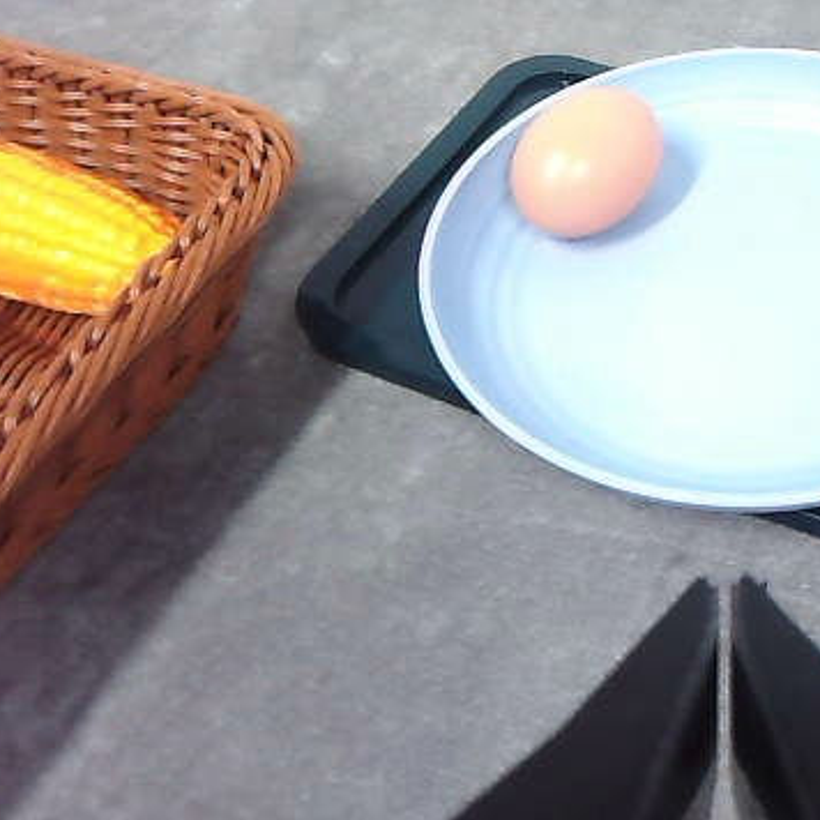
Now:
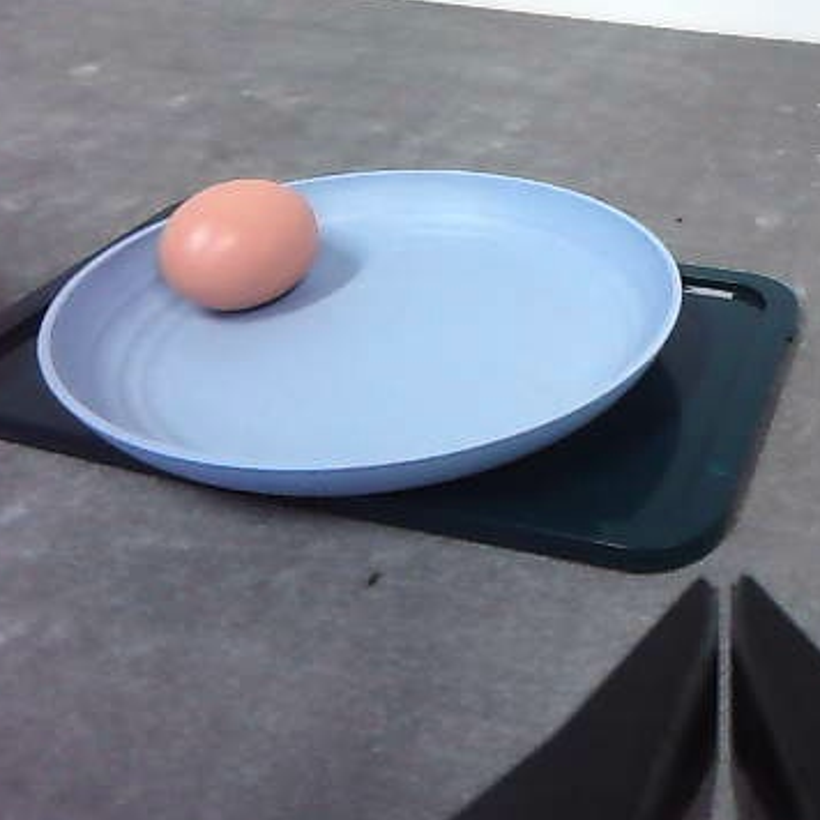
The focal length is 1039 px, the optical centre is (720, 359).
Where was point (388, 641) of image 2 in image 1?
hidden
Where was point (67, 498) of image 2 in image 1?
[459, 458]
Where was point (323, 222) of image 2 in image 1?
[659, 118]
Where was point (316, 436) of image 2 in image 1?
[688, 408]
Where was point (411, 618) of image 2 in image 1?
hidden
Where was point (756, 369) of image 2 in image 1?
out of view
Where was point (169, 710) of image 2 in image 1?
hidden
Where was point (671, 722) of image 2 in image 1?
on the gripper
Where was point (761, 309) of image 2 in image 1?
out of view
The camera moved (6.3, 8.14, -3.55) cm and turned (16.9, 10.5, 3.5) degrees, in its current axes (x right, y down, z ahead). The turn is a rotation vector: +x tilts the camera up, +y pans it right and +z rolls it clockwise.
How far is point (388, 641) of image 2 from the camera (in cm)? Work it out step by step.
Same point in image 1: hidden, so can't triangulate
Depth by eye: about 26.6 cm
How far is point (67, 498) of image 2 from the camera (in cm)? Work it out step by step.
Same point in image 1: (459, 458)
Lens distortion: small
Without the rotation = (459, 458) rotated by (-16.9, -10.5, -3.5) degrees = (229, 831)
Shift in y = 831 - 498 = 333 px
Pixels from centre = 831 - 359 = 472 px
Depth = (focal length * move down - pixels from centre * move ahead) / shift = (1039 * 8.14 - 472 * (-3.55)) / 333 = (8457.46 - (-1675.6)) / 333 = 10133.06 / 333 = 30.4 cm
